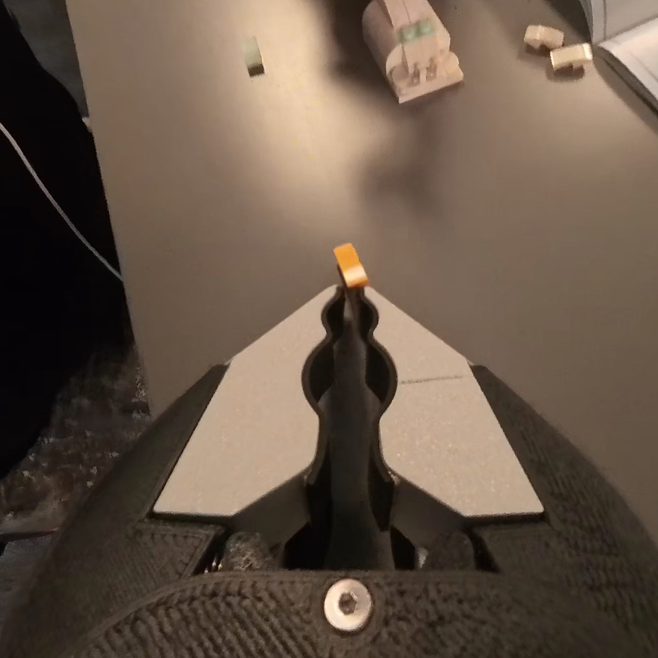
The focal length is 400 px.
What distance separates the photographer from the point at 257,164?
19.0cm

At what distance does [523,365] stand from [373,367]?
69 millimetres

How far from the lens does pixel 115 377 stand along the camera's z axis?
13.38 inches

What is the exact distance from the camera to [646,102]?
0.167 meters

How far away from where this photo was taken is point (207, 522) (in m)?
0.065

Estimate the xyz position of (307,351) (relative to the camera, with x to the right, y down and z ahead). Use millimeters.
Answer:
(-5, 6, 101)

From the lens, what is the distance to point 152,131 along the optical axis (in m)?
0.206

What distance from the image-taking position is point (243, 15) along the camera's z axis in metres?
0.223

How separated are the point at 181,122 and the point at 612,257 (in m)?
0.206

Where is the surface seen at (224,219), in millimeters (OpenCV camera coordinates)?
(-46, -49, 183)

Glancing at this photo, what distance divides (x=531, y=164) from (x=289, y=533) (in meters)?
0.170

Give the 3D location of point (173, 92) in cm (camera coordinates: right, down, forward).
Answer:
(-7.9, -12.2, 21.2)

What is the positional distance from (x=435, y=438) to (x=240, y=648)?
45mm

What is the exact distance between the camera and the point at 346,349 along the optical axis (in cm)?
15.6

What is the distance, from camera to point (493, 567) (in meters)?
0.057

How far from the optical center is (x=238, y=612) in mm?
50
